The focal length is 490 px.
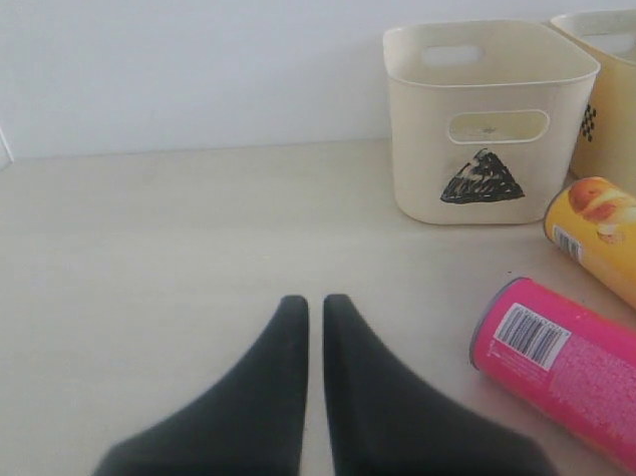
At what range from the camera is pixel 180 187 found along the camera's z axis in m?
0.61

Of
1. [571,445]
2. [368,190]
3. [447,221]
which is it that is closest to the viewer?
[571,445]

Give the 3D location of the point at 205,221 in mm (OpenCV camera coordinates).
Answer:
(-122, -18, 535)

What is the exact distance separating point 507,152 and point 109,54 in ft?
1.61

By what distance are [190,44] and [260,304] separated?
1.206 feet

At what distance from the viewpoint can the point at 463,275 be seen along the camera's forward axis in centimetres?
42.8

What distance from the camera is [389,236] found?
484 millimetres

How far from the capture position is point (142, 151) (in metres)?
0.70

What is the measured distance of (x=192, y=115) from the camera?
66.3 cm

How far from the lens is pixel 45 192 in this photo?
619 millimetres

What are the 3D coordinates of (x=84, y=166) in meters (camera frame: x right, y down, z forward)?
(-0.320, -0.098, 0.678)

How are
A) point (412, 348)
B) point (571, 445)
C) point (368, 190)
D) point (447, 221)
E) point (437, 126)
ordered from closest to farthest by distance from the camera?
point (571, 445) < point (412, 348) < point (437, 126) < point (447, 221) < point (368, 190)

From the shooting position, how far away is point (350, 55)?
2.010 ft

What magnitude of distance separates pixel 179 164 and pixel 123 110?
0.10 metres

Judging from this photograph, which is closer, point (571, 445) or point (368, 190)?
point (571, 445)

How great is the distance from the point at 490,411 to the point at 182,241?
12.91 inches

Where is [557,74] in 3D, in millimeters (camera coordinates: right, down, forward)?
(240, -164, 495)

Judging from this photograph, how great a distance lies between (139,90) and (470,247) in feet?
1.52

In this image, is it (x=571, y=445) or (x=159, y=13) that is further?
(x=159, y=13)

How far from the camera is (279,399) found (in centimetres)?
7.0

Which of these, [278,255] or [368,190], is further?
[368,190]

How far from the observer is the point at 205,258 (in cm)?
47.8

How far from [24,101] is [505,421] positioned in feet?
2.22
